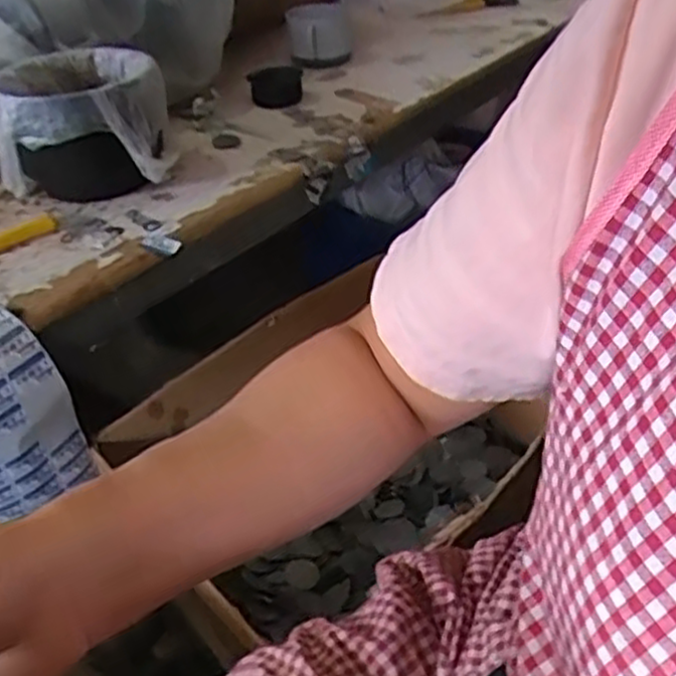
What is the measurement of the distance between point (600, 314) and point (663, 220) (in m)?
0.038

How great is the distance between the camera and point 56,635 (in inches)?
10.67

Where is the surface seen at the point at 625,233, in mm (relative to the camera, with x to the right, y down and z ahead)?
(97, -35, 260)

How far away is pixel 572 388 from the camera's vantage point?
279 millimetres

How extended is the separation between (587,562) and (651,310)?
3.37 inches

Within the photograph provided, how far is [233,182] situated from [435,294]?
1.518 feet

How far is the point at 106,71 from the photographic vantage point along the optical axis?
31.95 inches

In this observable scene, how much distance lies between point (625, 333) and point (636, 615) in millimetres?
89

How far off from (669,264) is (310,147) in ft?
2.092

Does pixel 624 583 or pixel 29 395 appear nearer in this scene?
pixel 624 583

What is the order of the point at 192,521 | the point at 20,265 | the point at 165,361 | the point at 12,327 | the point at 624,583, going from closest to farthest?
the point at 624,583, the point at 192,521, the point at 12,327, the point at 20,265, the point at 165,361

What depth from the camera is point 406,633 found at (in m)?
0.445

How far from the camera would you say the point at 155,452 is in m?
0.336

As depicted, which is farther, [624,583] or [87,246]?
[87,246]

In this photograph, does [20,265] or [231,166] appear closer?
[20,265]

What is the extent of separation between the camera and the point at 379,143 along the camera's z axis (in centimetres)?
88.5

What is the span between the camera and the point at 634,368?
25.2 cm

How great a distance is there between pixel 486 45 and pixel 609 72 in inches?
37.00

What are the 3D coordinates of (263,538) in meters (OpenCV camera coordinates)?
(-0.034, 0.090, 0.347)

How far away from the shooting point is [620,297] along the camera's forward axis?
257 mm

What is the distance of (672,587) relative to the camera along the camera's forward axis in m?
0.228

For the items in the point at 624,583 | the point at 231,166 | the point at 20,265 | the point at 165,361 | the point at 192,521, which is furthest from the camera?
the point at 165,361

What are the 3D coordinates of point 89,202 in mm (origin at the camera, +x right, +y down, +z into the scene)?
(-242, -131, 749)
